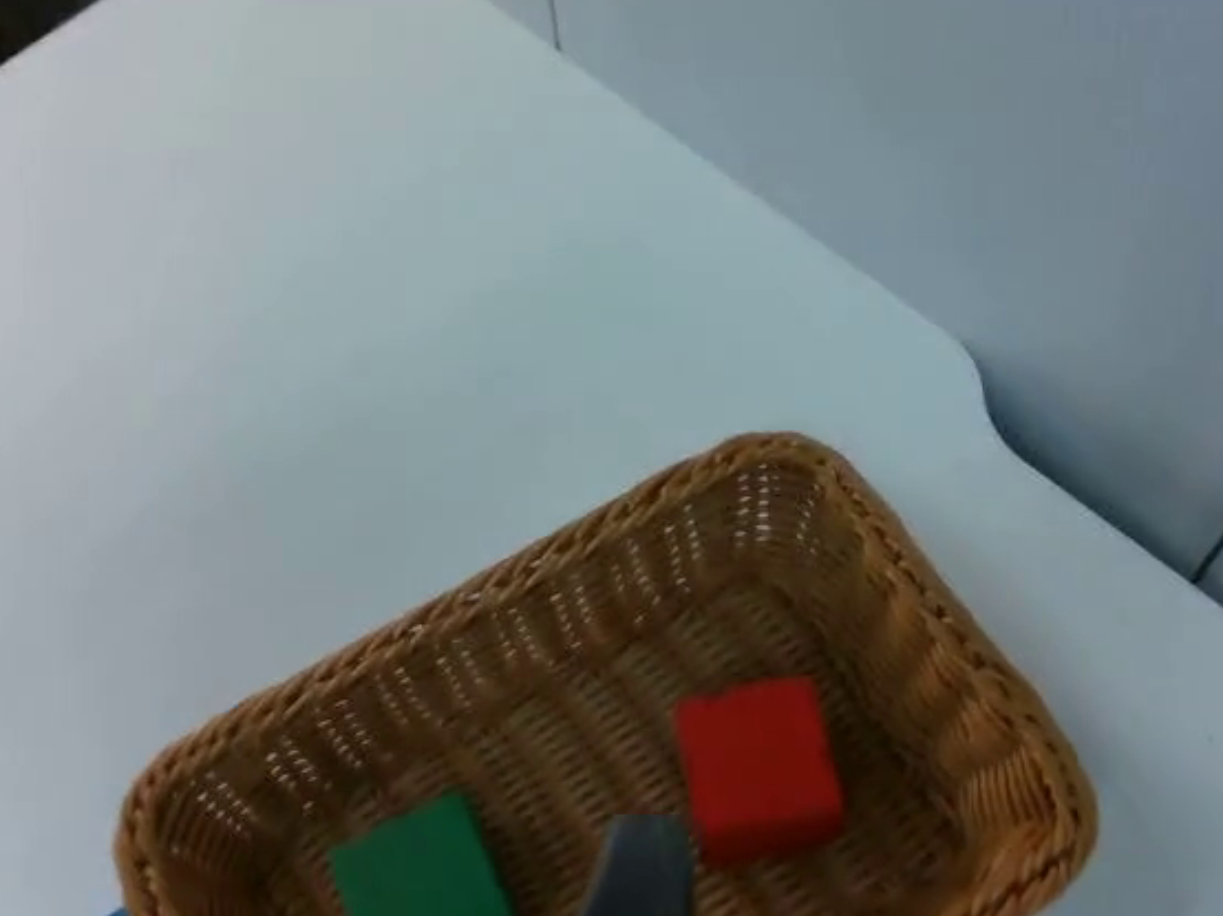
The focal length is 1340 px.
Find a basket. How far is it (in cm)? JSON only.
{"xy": [526, 689], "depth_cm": 52.1}
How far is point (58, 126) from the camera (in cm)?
69.1
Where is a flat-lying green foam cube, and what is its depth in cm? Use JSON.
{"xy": [429, 914], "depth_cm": 43.9}
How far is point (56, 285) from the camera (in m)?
0.65
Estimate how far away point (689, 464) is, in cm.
50.3
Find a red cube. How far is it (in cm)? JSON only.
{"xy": [762, 782], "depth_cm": 45.0}
